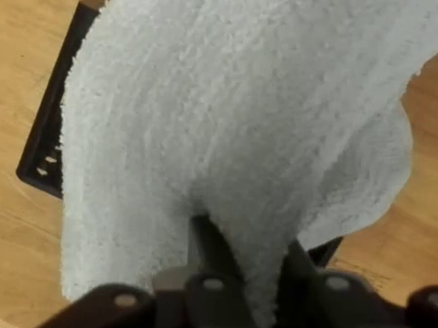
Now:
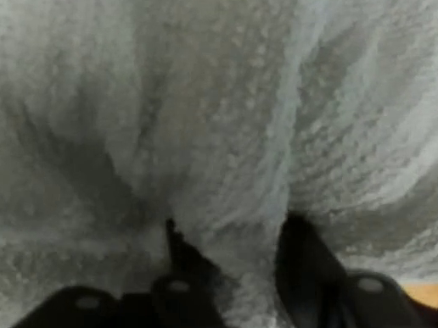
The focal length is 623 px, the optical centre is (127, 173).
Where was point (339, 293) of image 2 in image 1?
on the gripper
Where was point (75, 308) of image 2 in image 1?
on the gripper
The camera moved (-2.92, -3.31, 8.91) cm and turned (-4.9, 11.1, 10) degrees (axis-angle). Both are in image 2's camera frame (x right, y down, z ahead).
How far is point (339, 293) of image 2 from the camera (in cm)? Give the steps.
Match in image 1: it moves with the camera, so can't triangulate
Depth by eye ≈ 11.8 cm
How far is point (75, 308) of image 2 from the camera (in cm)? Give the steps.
Match in image 1: it moves with the camera, so can't triangulate
Depth by eye ≈ 11.0 cm
